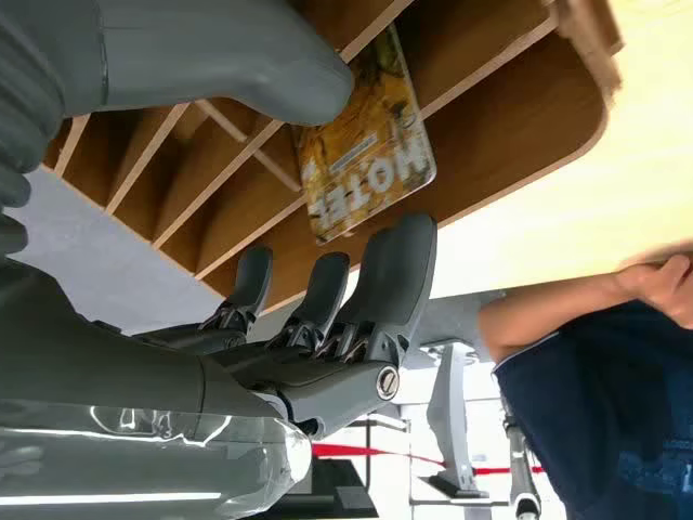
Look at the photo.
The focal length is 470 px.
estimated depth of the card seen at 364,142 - 13.4 cm
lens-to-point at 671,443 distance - 52.9 cm
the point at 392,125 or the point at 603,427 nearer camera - The point at 392,125
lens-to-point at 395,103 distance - 12.7 cm
